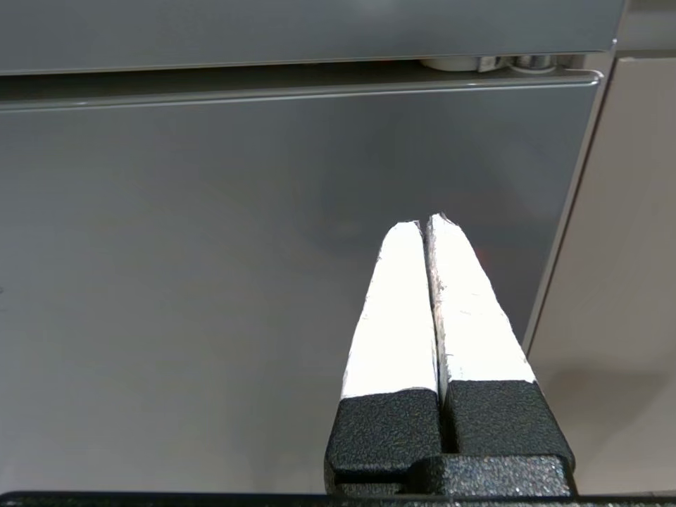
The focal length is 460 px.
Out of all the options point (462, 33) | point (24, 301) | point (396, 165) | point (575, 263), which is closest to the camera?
point (462, 33)

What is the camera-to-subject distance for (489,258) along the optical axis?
0.887 feet

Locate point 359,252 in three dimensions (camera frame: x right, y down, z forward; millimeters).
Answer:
(13, 0, 267)

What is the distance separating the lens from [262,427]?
1.269ft

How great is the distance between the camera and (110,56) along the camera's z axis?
0.207 metres

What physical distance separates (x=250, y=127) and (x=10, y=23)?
0.329 ft

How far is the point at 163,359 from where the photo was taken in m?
0.327

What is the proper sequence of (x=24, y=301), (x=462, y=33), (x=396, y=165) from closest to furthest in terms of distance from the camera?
(x=462, y=33) < (x=396, y=165) < (x=24, y=301)

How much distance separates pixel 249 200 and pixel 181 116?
5.2cm

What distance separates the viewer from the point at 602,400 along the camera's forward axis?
529 millimetres

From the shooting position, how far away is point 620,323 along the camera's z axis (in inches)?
17.22

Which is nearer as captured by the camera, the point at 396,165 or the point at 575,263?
the point at 396,165

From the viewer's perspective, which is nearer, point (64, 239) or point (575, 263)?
point (64, 239)

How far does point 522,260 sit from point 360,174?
0.379ft

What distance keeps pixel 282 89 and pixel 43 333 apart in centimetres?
22.8

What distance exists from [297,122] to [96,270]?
0.494 ft

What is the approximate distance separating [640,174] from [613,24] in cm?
18.1

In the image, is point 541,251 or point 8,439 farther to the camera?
point 8,439

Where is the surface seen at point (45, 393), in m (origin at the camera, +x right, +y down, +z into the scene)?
(-0.213, 0.103, 0.352)

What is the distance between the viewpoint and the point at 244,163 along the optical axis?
0.235 meters

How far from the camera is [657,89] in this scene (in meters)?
0.286

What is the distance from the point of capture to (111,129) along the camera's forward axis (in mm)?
226

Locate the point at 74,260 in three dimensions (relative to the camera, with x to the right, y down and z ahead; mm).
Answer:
(-148, 4, 272)
